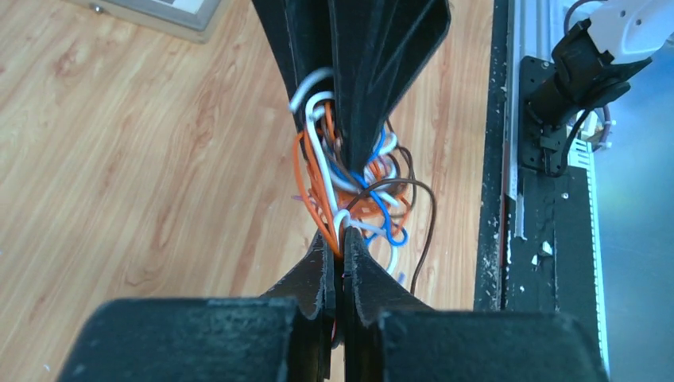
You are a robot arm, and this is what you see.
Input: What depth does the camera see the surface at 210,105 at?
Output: Maybe 435 millimeters.
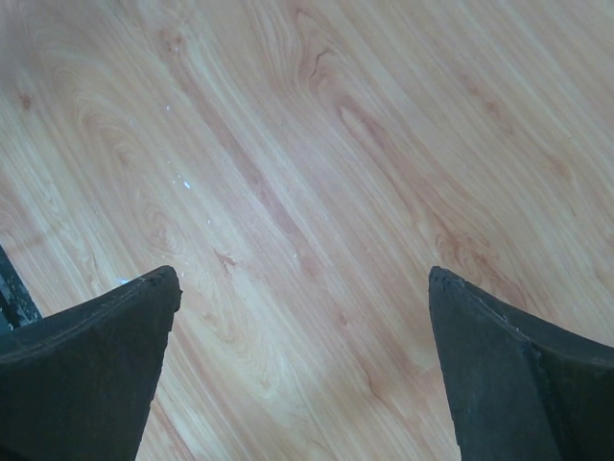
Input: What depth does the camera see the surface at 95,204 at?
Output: Maybe 391 millimeters.
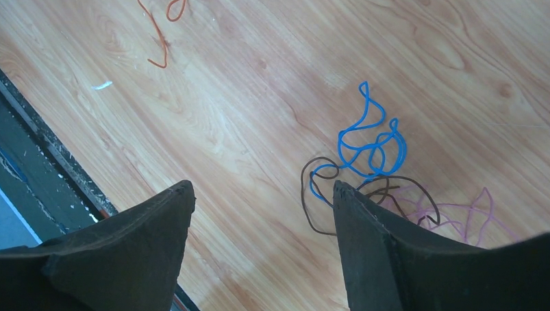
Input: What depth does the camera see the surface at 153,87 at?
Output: Maybe 307 millimeters.
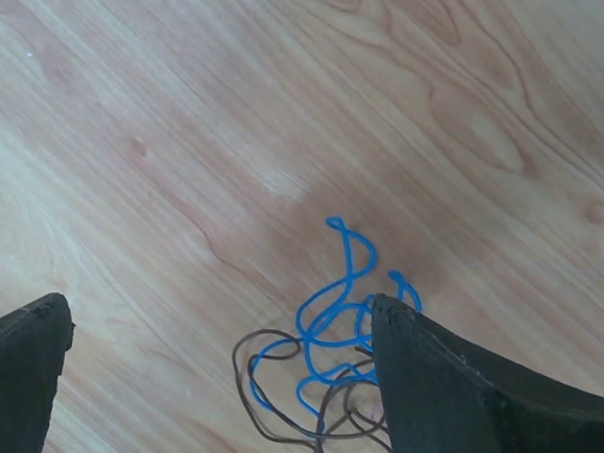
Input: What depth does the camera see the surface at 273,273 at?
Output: Maybe 233 millimeters.
